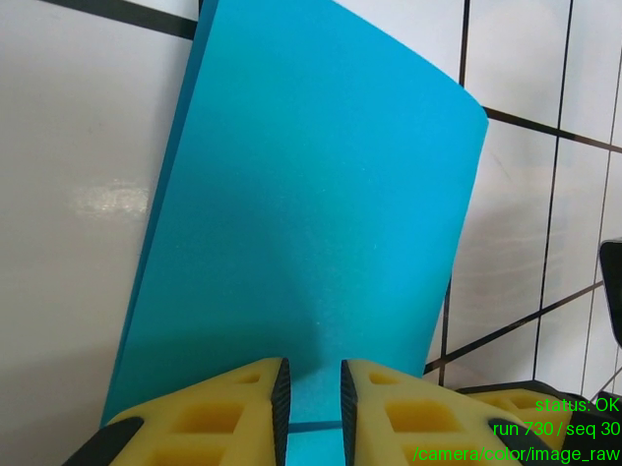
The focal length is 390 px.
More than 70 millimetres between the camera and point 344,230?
yes

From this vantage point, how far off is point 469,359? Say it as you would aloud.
one hundred seventy-one millimetres

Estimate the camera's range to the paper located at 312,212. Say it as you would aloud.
one hundred one millimetres

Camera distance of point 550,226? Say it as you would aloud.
two hundred fifteen millimetres

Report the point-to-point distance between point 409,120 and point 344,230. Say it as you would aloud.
forty-one millimetres

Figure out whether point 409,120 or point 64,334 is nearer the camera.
point 64,334

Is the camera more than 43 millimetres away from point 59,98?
yes

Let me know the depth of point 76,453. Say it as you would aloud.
fifty-five millimetres

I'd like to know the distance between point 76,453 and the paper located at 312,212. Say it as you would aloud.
sixty-eight millimetres

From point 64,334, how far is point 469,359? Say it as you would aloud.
one hundred fifty-eight millimetres

